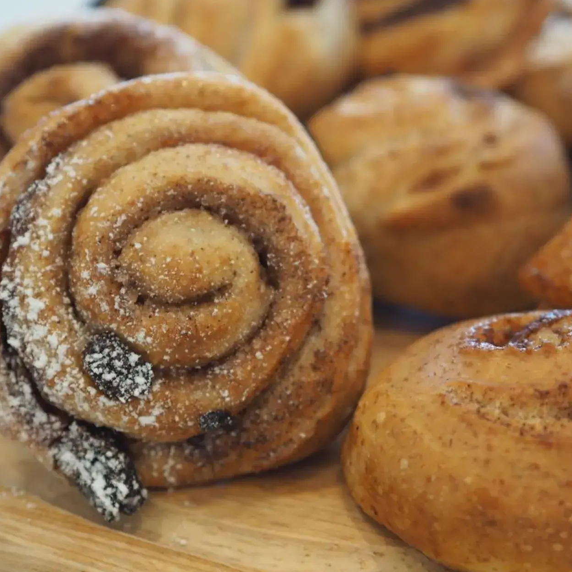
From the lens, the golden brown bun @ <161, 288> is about 9.8 inches away.
